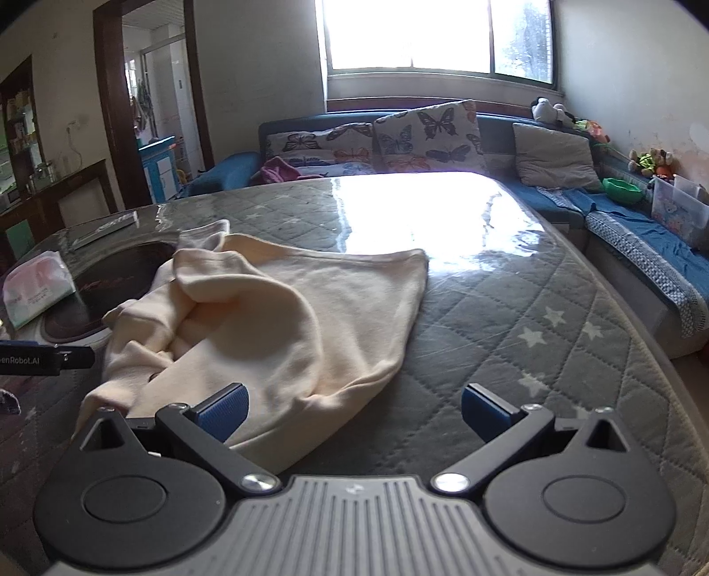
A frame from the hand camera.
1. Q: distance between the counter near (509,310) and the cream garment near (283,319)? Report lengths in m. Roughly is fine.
0.18 metres.
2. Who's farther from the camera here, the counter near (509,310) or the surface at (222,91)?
The surface at (222,91).
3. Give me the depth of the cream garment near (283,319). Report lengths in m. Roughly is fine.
0.23 metres.
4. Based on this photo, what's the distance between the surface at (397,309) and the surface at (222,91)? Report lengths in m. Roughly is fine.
2.13 metres.
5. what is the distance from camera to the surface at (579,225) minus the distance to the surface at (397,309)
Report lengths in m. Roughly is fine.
1.07 metres.
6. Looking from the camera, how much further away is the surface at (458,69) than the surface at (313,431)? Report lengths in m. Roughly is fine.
1.99 metres.
